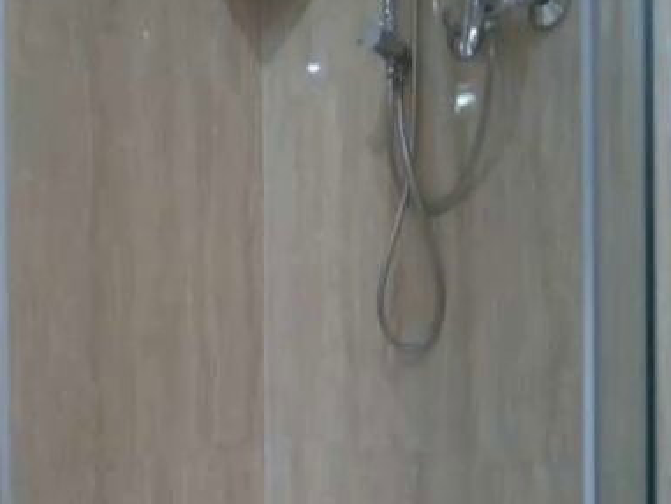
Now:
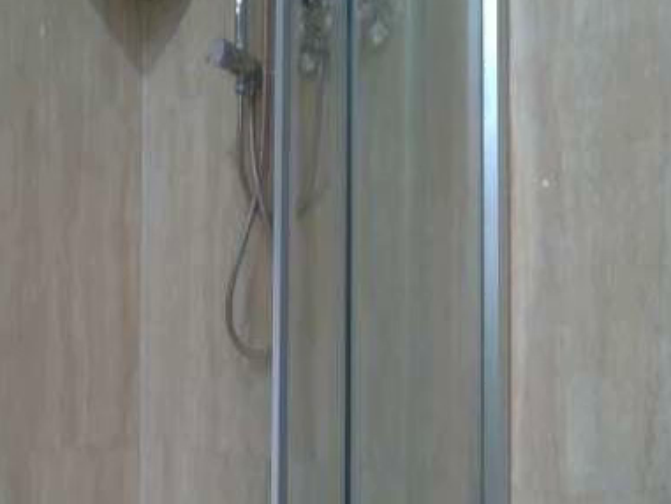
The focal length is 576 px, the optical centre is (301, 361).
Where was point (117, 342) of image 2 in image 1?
[243, 337]
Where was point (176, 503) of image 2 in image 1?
[310, 502]
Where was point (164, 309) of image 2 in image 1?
[293, 302]
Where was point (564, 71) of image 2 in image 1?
out of view
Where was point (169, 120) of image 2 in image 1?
[295, 109]
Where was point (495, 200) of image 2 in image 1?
out of view
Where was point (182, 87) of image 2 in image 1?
[309, 74]
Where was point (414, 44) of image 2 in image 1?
[596, 20]
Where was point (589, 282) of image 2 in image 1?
out of view
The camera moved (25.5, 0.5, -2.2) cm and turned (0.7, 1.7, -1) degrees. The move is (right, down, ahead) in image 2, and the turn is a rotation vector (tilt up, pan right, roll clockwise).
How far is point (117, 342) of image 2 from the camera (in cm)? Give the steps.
Match in image 1: (243, 337)
Lens distortion: small
Without the rotation = (243, 337) rotated by (-0.7, -1.7, 1) degrees = (226, 343)
Shift in x = 226 - 117 = 109 px
Pixels from centre = 226 - 301 = -75 px
Depth = (focal length × move right - pixels from centre × move ahead) / shift = (576 × 25.5 - (-75) × (-2.2)) / 109 = (14688 - 165) / 109 = 14523 / 109 = 133.2 cm
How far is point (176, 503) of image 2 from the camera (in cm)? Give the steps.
Match in image 1: (310, 502)
Lens distortion: small, but non-square pixels can throw off triangulation
Depth by eye ≈ 126.3 cm
